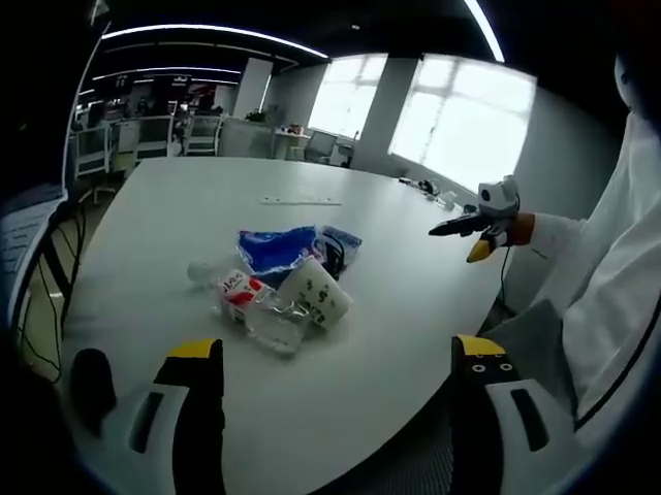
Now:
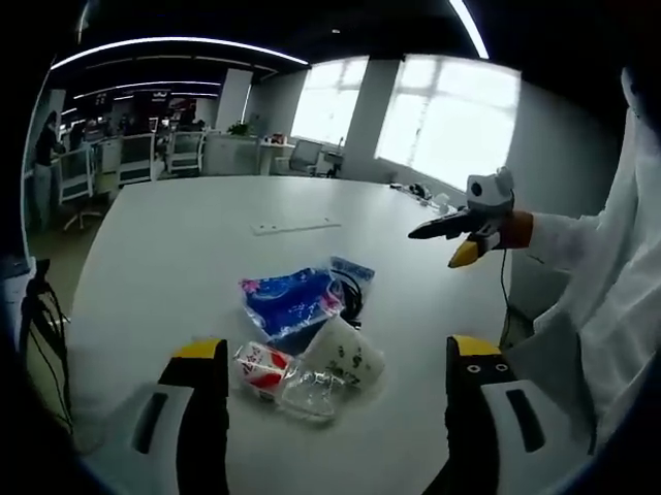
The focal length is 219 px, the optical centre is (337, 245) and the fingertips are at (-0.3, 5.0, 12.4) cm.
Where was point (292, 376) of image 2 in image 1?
[264, 301]
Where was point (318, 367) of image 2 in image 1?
[289, 298]
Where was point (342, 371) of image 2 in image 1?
[309, 305]
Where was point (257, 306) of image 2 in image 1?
[248, 247]
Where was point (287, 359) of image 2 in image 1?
[262, 285]
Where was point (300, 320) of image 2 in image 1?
[283, 264]
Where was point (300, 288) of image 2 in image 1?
[287, 237]
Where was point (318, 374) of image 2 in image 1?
[288, 304]
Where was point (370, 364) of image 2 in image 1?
[335, 302]
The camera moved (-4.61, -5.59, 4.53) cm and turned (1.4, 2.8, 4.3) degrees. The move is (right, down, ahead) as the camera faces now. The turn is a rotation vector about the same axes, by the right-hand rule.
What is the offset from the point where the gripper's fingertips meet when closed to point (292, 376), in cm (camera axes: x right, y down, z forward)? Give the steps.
Same point in image 1: (264, 301)
Lens distortion: too large to triangulate
Depth by eye: about 18.5 cm
Right of the camera: about -4.4 cm
Down from the camera: about 13.0 cm
Offset = (right, down, depth) - fingertips = (-4.4, 13.0, 18.5) - (-0.3, 5.0, 12.4) = (-4.1, 8.0, 6.1) cm
Between the fingers? no
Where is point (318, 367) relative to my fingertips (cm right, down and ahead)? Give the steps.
Same point in image 1: (289, 298)
Lens distortion: too large to triangulate
Depth by eye: about 20.8 cm
Right of the camera: about -2.0 cm
Down from the camera: about 13.1 cm
Offset = (right, down, depth) - fingertips = (-2.0, 13.1, 20.8) - (-0.3, 5.0, 12.4) = (-1.7, 8.1, 8.4) cm
Between the fingers? no
